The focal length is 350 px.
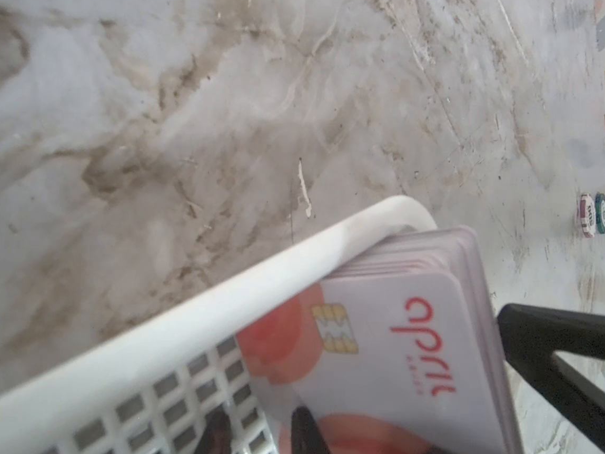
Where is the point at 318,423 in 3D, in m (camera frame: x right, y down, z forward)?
(0.004, 0.047, 0.091)

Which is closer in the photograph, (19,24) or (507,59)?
(19,24)

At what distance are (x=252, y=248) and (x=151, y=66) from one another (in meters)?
0.056

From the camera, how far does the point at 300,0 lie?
0.131 metres

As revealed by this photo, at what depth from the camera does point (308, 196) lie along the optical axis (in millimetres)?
128

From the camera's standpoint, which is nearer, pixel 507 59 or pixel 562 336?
pixel 562 336

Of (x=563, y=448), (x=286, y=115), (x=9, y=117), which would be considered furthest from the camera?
(x=563, y=448)

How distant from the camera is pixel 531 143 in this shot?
28.5cm

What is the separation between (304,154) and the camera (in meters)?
0.128

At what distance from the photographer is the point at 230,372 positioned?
100 millimetres

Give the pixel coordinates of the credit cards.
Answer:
[390, 354]

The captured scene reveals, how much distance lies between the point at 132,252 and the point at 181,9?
0.216 ft

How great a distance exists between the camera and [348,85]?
0.482 ft

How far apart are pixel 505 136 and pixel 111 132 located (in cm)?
25.0

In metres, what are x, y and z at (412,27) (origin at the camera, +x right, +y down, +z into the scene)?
(0.052, -0.091, 0.182)

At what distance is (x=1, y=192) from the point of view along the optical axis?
67 millimetres

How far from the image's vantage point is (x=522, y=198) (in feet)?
0.875

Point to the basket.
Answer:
(153,346)
